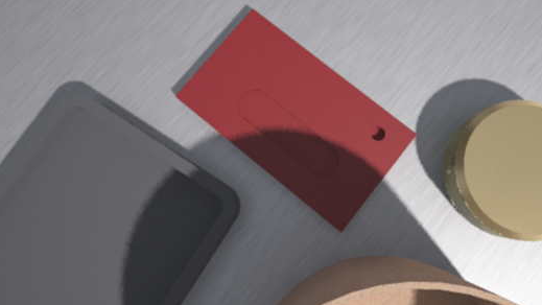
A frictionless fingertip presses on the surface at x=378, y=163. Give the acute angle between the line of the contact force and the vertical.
0 deg

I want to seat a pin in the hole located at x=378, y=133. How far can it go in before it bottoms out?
7 millimetres

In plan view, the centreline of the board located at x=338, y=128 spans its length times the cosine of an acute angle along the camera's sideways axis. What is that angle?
40 deg

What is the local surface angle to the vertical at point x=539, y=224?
90 deg

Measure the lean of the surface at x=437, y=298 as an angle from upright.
90 deg

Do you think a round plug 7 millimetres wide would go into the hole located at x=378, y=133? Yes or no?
yes

